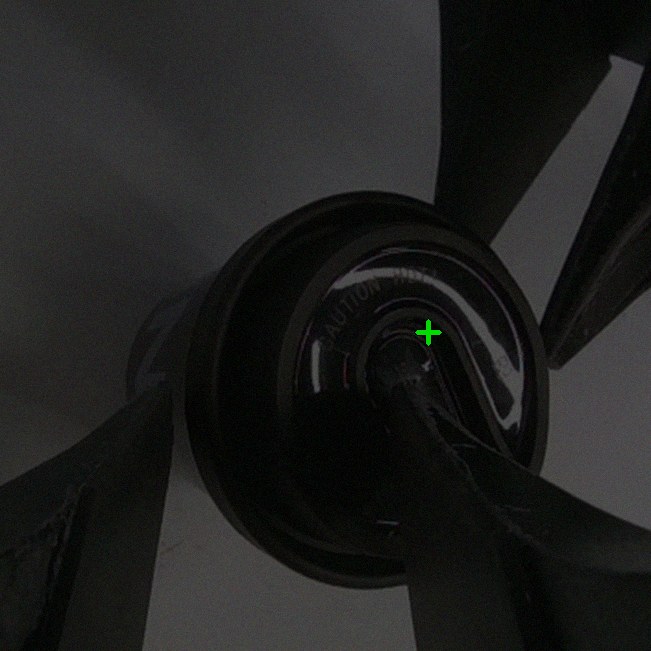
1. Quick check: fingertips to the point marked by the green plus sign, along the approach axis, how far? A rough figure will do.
I'd say 15 millimetres.
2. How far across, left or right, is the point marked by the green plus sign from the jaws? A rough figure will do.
From here, 32 millimetres to the right.
